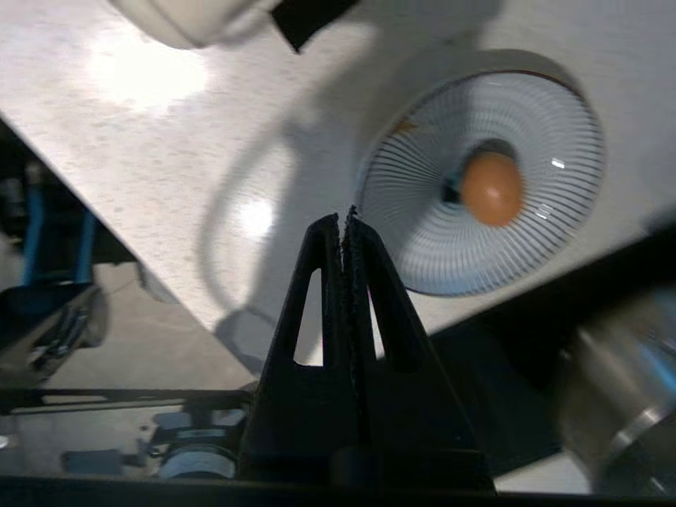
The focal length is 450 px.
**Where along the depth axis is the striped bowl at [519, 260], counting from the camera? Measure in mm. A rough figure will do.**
398 millimeters

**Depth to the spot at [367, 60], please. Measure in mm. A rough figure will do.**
311 millimeters

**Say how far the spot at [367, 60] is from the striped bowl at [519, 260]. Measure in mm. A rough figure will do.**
208 millimeters

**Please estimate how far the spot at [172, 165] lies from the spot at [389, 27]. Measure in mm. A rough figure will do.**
176 millimeters

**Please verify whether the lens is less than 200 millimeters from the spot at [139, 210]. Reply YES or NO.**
NO

